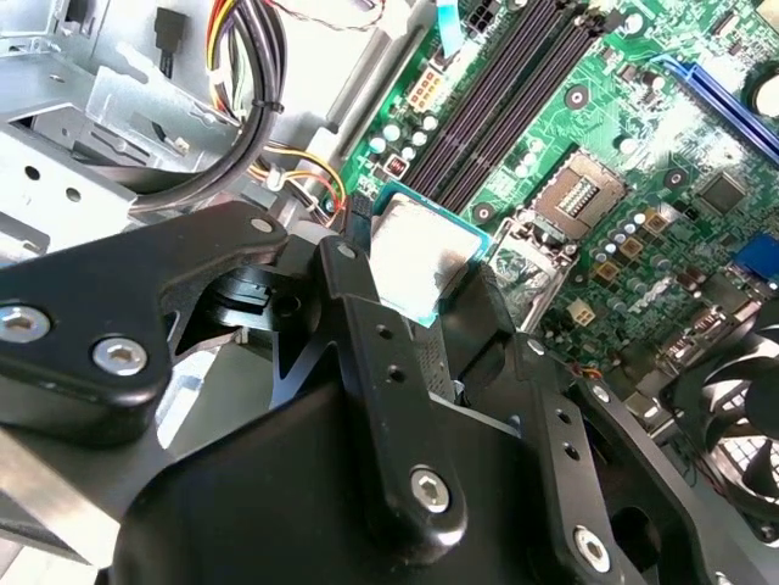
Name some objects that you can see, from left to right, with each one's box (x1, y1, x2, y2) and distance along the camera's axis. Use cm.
1. black cable bundle: [131, 0, 286, 213]; 19.6 cm
2. black cable connector: [155, 7, 187, 55]; 23.5 cm
3. green computer motherboard: [343, 0, 779, 383]; 26.7 cm
4. black RAM slot: [405, 0, 566, 196]; 22.2 cm
5. black RAM slot: [437, 18, 603, 213]; 22.5 cm
6. blue expansion slot: [652, 55, 779, 165]; 22.9 cm
7. black cooling fan: [665, 301, 779, 541]; 24.8 cm

